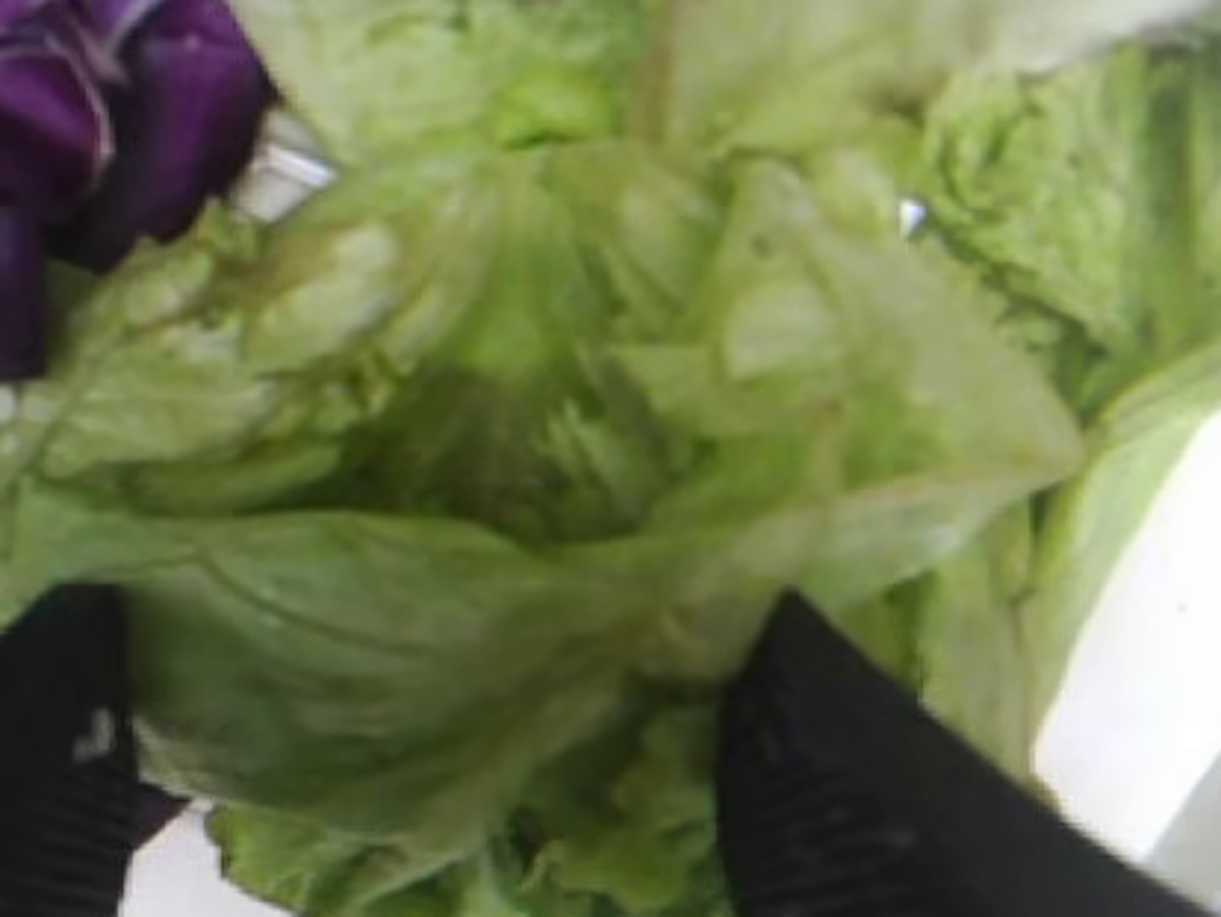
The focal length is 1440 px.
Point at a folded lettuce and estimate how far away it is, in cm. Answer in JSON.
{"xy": [570, 408], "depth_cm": 13.1}
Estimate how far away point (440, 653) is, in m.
0.11
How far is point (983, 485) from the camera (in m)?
0.11
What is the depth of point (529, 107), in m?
0.12
